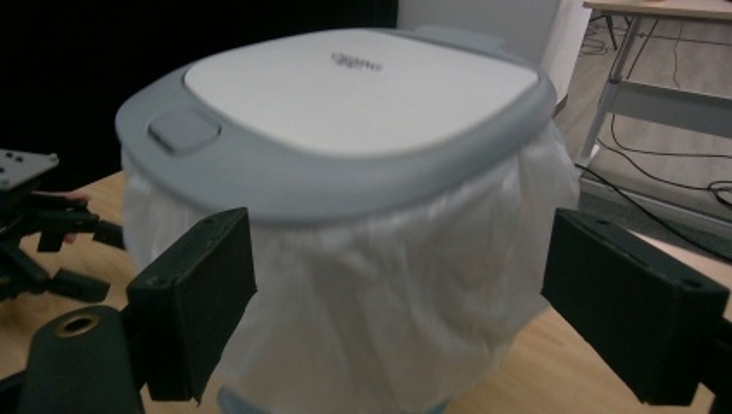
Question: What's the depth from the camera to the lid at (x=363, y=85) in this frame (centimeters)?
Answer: around 17.9 centimeters

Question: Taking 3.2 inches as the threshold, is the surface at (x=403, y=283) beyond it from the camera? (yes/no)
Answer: yes

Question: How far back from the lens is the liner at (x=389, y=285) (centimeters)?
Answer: around 12.8 centimeters

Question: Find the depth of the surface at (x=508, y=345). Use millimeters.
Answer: around 215 millimeters

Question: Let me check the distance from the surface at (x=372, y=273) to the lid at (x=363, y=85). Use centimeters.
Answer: around 9.7 centimeters

